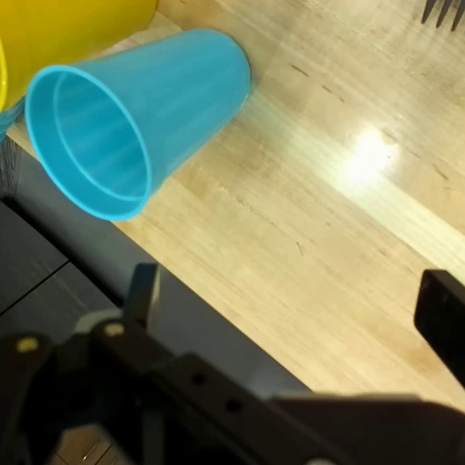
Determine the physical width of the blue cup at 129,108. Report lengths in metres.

Looks like 0.063 m.

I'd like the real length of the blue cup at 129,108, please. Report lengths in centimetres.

I'd put the blue cup at 129,108 at 11.6 cm.

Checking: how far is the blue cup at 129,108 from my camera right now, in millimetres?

189 mm from the camera.

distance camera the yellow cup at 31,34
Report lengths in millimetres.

213 mm.

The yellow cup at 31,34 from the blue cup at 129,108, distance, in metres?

Looks like 0.067 m.

